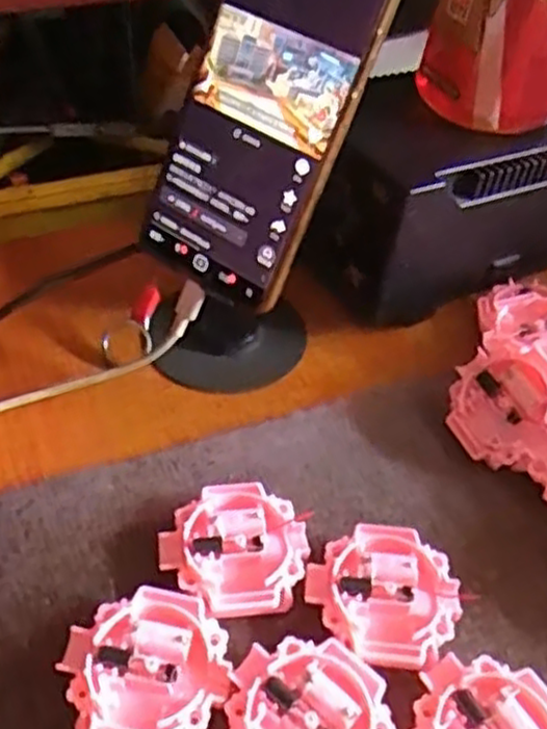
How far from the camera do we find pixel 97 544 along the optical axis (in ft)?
1.012

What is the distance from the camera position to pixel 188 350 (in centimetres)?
38.3

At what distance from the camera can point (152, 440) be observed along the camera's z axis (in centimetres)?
35.4

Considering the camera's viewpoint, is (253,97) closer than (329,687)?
No

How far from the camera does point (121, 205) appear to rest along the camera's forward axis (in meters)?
0.490

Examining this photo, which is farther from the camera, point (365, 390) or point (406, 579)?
point (365, 390)

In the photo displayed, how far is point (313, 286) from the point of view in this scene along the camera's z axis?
38.8 centimetres

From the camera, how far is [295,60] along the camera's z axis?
30.5 centimetres

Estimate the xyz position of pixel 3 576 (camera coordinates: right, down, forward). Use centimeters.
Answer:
(-10.0, 7.8, 28.9)

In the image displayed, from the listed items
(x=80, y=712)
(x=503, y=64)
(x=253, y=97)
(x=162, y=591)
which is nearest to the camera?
(x=80, y=712)

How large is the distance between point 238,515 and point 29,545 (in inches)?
3.18

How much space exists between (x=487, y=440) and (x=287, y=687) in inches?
5.59

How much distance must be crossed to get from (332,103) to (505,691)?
0.221 m

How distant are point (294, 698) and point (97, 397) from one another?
168 mm

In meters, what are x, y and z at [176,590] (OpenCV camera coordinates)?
(-0.035, 0.081, 0.282)

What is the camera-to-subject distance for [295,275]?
0.384 m

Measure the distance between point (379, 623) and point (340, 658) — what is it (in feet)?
0.069

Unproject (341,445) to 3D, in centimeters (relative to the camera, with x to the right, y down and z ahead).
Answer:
(3.1, 3.6, 34.9)

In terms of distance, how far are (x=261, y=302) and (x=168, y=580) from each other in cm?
12.0

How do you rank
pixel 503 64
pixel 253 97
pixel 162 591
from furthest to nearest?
1. pixel 503 64
2. pixel 253 97
3. pixel 162 591

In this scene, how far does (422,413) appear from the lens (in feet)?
1.201

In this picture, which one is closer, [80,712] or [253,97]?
[80,712]

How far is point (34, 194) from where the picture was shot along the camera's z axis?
0.460 m
